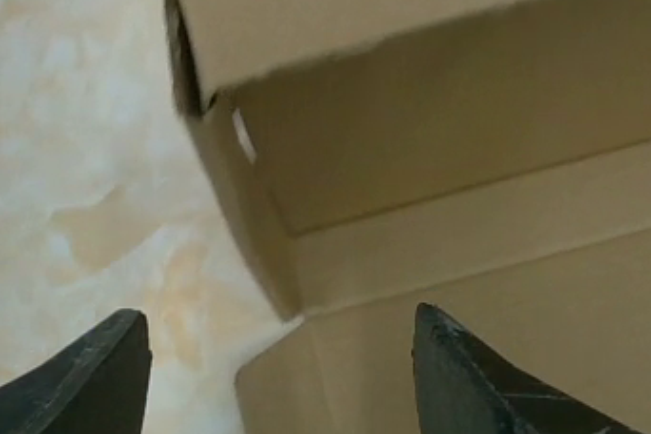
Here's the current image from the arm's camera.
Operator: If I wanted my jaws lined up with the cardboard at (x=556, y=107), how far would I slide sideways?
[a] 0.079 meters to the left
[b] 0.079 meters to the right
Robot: [b]
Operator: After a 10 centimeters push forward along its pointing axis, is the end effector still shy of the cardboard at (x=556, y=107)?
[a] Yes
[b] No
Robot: [b]
